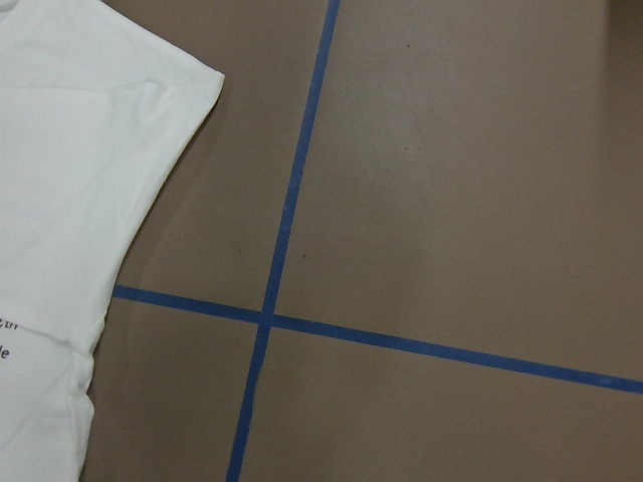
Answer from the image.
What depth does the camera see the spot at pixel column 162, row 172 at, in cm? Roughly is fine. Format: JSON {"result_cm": 39}
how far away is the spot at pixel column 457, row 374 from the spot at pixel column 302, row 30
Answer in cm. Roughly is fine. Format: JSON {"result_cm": 33}
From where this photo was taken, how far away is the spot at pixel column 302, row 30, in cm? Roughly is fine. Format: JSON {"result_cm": 43}
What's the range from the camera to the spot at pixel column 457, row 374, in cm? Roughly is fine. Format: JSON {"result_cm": 37}
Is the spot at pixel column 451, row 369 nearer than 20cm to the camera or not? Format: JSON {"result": false}
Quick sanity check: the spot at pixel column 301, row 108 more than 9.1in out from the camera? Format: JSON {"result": true}
